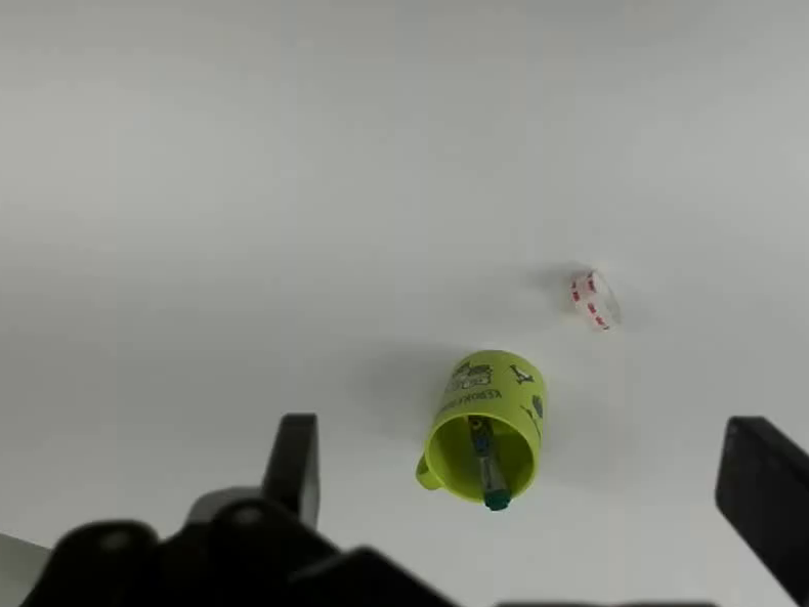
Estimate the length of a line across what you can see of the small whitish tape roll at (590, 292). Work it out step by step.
Real size ≈ 4.7 cm
Edges: (577, 273), (610, 327)
Apparent size = √((610 − 577)² + (327 − 273)²) = 63 px
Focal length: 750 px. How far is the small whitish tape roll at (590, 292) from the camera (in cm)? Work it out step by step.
Depth = focal length × real size / apparent size = 750 × 4.7 / 63 = 56.0 cm
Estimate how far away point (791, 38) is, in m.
0.460
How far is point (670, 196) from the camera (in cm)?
52.6
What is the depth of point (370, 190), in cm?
58.2
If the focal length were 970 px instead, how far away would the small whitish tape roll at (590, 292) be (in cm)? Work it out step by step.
Depth = focal length × real size / apparent size = 970 × 4.7 / 63 = 72.4 cm
